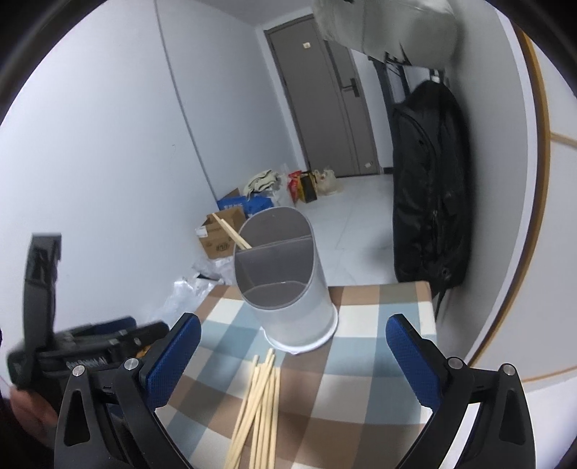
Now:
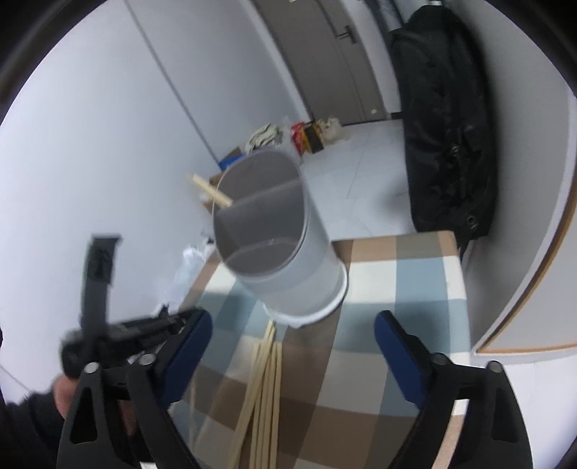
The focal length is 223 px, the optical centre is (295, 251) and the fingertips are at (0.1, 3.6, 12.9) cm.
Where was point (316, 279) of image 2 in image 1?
[314, 315]
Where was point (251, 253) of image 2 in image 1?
[265, 290]
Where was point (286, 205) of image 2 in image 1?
[297, 254]
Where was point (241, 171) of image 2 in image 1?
[260, 222]
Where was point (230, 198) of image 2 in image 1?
[249, 243]
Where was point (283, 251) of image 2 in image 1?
[294, 291]
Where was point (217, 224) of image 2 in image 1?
[237, 264]
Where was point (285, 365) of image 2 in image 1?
[283, 385]
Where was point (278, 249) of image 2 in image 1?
[289, 288]
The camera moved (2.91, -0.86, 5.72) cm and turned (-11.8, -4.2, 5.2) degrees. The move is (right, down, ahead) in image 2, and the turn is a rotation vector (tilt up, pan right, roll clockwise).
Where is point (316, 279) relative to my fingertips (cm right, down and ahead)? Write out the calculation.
Match in image 1: (314, 315)
Lens distortion: too large to triangulate
Depth by eye ≈ 21.9 cm
Right of the camera = (x - centre x) × depth / focal length = (316 - 295) × 21.9 / 223 = 2.1 cm
Down from the camera = (y - centre y) × depth / focal length = (279 - 251) × 21.9 / 223 = 2.7 cm
From the fingertips = (right, down, depth) - fingertips = (2.1, 2.7, 21.9) - (0.1, 3.6, 12.9) = (2.0, -0.9, 9.0) cm
Would the fingertips close on that exact spot? no
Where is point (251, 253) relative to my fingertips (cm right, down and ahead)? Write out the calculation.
Match in image 1: (265, 290)
Lens distortion: small
Corrected for the turn = (265, 290) rotated by (11.8, 4.2, -5.2) degrees = (283, 245)
Disparity in x = 283 - 251 = 32 px
Pixels from centre = 283 - 295 = -12 px
Depth = (focal length × move right - pixels from centre × move ahead) / disparity = (223 × 2.91 - (-12) × 5.72) / 32 = (648.93 - (-68.64)) / 32 = 717.57 / 32 = 22.4 cm
Right of the camera = (x - centre x) × depth / focal length = (251 - 295) × 22.4 / 223 = -4.4 cm
Down from the camera = (y - centre y) × depth / focal length = (253 - 251) × 22.4 / 223 = 0.2 cm
From the fingertips = (right, down, depth) - fingertips = (-4.4, 0.2, 22.4) - (0.1, 3.6, 12.9) = (-4.5, -3.4, 9.5) cm
Would the fingertips close on that exact spot? no
